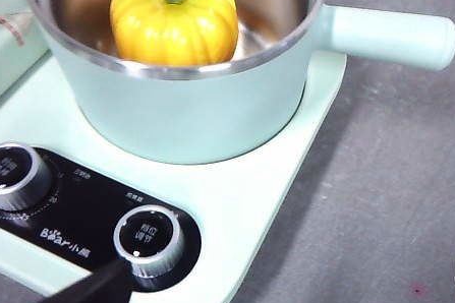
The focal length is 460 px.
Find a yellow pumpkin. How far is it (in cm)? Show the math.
Pixel: (173, 17)
Opposite edges: (110, 16), (236, 16)
Apparent span = 236 − 110 = 126 px
Physical span ≈ 7.5 cm
Distance = focal length × physical span / apparent span = 460 × 7.5 / 126 = 27.4 cm
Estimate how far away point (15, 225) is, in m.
0.25
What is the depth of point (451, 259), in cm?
32.8
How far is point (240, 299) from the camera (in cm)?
29.8
